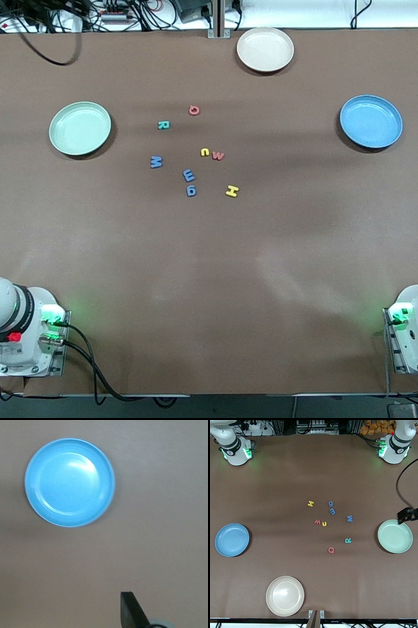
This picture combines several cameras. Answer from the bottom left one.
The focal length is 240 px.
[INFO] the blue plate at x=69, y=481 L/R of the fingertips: right
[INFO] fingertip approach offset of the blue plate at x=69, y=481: 0.40 m
